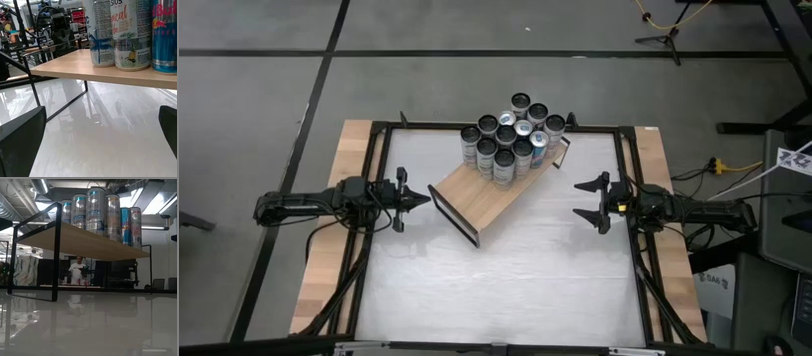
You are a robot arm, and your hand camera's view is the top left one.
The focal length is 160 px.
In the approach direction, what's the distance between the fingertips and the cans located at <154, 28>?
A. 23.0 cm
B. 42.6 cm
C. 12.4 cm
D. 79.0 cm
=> C.
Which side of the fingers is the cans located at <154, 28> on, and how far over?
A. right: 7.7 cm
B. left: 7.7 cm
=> A.
